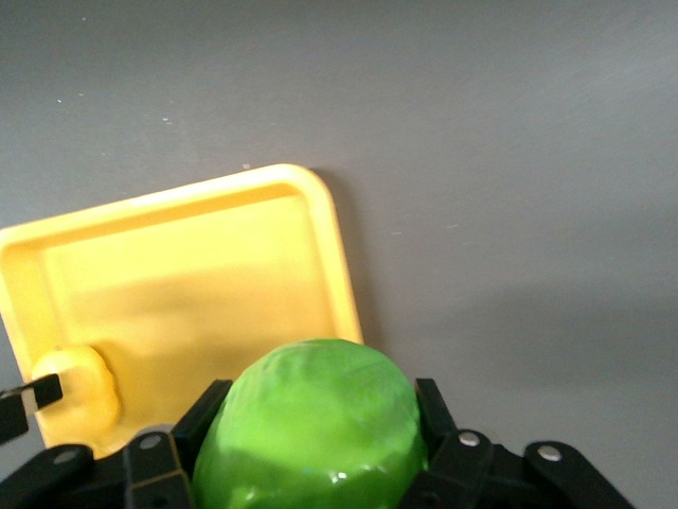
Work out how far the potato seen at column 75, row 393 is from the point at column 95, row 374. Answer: 2.1 cm
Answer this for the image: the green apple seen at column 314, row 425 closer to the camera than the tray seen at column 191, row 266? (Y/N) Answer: Y
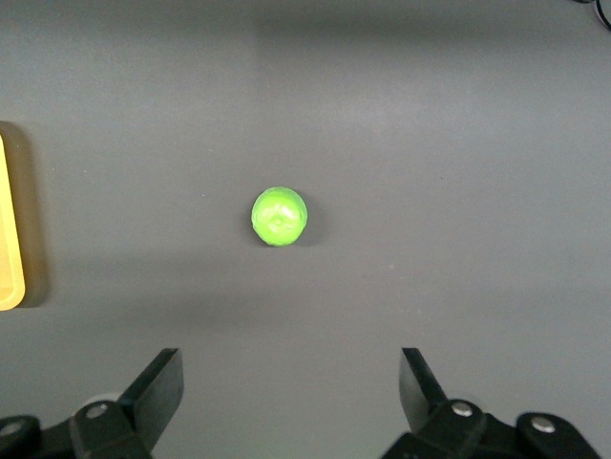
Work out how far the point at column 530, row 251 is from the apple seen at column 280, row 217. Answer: 39.3 cm
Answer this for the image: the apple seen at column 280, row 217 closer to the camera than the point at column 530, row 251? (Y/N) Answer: Y
